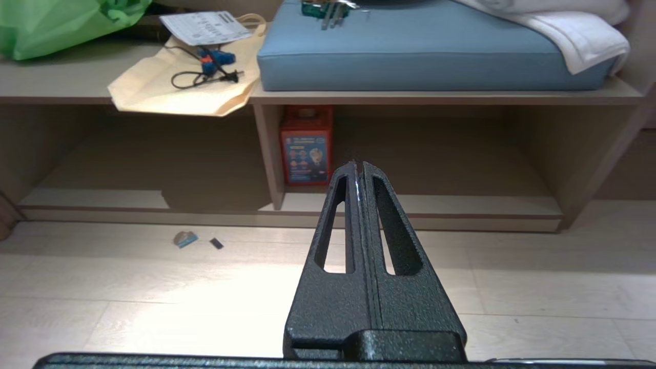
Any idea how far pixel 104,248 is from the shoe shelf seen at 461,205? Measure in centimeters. That's roughly 101.7 centimeters.
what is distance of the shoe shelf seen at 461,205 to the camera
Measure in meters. The shoe shelf seen at 461,205 sits about 0.938 meters away.
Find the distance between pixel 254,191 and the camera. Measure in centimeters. It's roughly 99.3 centimeters from the lens.
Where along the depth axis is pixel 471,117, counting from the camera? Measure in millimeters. It's roughly 1242 millimeters from the lens.
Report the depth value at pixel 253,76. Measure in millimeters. It's roughly 744 millimeters from the lens.
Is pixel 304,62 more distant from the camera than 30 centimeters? Yep.
